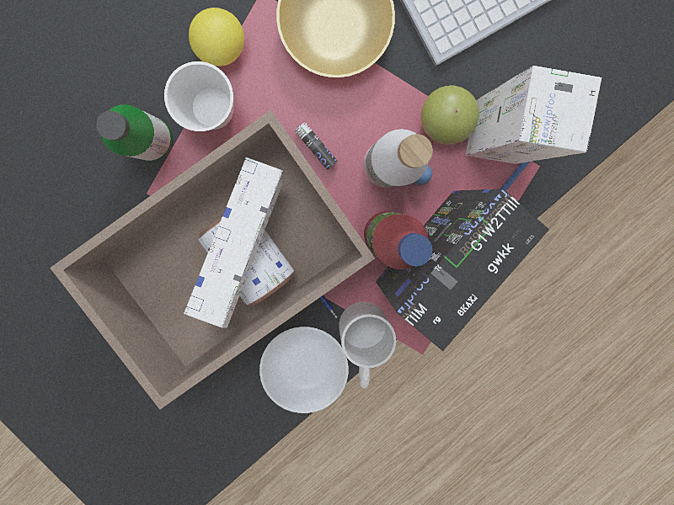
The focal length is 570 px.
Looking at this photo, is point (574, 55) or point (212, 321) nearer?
point (212, 321)

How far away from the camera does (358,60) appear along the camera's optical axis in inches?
28.21

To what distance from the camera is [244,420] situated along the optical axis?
776 millimetres

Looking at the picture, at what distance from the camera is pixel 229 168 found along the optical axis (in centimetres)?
73.7

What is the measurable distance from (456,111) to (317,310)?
0.31m

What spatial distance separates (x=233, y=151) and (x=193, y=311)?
18.5 cm

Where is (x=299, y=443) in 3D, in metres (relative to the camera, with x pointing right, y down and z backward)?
(-0.113, 0.579, -1.712)

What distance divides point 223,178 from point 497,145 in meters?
0.34

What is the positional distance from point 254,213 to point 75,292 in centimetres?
21.7

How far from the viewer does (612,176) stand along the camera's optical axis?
166.4cm

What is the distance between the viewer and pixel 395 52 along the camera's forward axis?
0.73 metres

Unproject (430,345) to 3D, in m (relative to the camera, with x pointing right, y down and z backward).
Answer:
(0.279, 0.279, -1.696)

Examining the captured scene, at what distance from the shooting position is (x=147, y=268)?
0.75 meters

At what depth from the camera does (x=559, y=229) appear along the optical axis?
1.67 meters

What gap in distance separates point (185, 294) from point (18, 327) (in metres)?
0.23

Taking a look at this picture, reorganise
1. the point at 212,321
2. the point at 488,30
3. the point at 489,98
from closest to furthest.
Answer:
the point at 212,321
the point at 489,98
the point at 488,30

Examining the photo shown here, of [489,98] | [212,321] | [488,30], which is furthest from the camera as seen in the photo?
[488,30]

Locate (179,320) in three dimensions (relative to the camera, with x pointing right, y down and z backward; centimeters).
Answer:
(-20.9, 9.0, -75.5)

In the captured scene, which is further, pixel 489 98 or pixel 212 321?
pixel 489 98

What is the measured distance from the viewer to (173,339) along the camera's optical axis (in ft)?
2.48

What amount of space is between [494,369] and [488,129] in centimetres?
119.8

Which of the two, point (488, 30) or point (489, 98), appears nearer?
point (489, 98)

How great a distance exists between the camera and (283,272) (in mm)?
691
